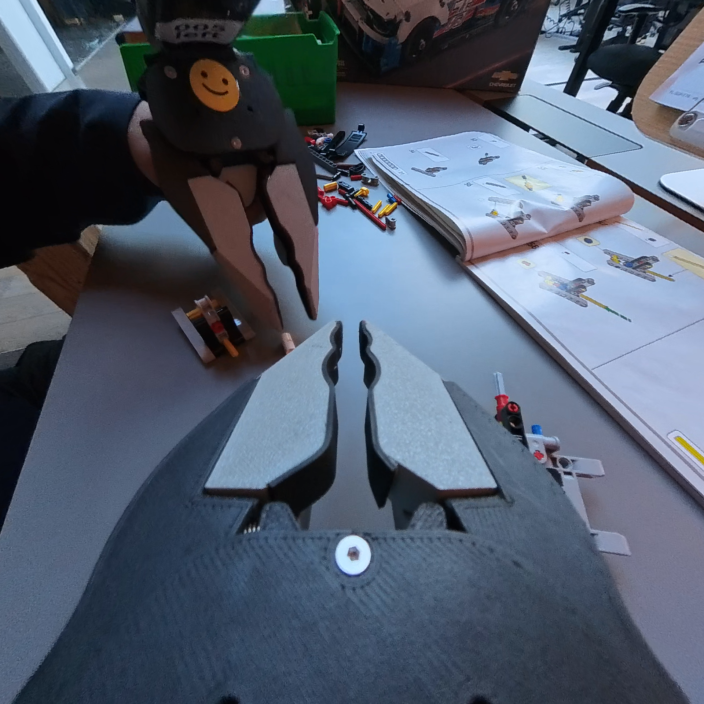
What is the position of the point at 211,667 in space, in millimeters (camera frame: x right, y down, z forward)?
(-18, 41, 39)

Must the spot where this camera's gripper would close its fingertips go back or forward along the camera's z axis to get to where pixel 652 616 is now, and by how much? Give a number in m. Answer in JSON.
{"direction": "back", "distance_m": 0.024}

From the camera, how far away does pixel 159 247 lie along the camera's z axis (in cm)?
29.4

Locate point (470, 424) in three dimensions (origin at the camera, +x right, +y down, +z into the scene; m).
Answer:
(0.032, 0.020, 0.080)

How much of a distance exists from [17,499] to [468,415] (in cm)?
23.7

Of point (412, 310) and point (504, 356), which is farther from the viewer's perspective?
point (412, 310)

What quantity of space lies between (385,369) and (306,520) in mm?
101

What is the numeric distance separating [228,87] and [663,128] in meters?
0.397

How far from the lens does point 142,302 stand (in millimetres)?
250

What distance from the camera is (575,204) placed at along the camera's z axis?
281 mm

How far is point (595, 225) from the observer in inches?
11.55

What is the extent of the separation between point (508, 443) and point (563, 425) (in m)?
0.140

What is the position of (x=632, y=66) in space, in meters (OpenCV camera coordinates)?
(1.481, -1.507, 1.559)

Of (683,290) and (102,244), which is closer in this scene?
(683,290)

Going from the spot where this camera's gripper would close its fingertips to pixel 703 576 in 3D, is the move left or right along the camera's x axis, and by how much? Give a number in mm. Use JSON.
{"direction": "right", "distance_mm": 163}

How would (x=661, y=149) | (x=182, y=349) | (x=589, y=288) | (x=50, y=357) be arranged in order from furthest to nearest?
(x=661, y=149) → (x=50, y=357) → (x=589, y=288) → (x=182, y=349)

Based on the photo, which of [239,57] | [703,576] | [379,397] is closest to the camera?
[379,397]

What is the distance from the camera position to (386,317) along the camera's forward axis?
235 millimetres

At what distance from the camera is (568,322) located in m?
0.221

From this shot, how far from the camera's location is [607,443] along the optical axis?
0.174 metres

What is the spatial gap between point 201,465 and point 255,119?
201mm

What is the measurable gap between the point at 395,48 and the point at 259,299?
2.177 feet

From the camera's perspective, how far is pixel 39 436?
18.2 cm

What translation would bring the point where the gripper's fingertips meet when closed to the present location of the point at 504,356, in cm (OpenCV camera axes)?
(10.9, 1.8, 5.8)

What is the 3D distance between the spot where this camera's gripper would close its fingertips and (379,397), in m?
0.070

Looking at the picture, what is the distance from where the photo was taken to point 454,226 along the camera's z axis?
270mm

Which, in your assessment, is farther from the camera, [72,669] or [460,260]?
[460,260]
